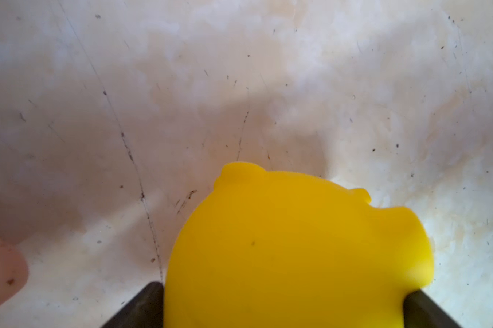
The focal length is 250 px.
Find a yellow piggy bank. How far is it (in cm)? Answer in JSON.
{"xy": [296, 267], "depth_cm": 7.7}
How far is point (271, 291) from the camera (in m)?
0.07
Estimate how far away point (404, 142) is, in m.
0.19
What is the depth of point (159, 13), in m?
0.13
